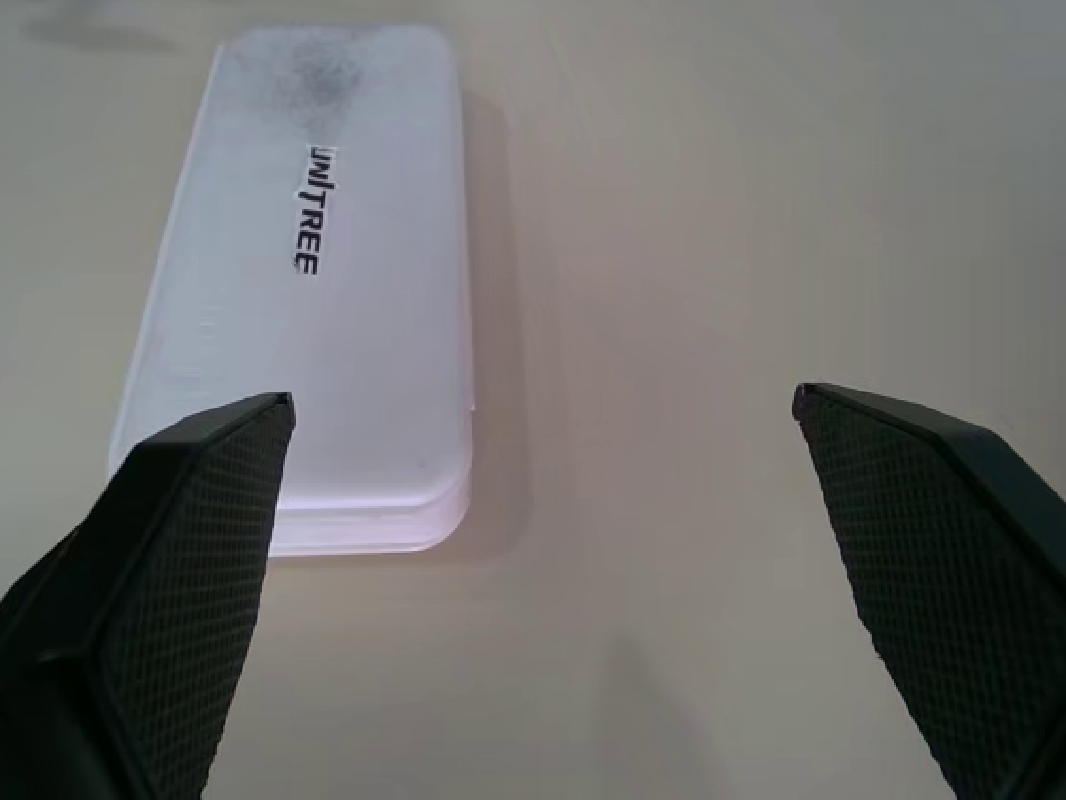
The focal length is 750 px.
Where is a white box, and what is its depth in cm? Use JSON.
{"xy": [310, 276], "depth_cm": 17.7}
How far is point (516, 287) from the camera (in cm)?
21.6
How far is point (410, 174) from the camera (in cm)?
19.8
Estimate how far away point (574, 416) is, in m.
0.190
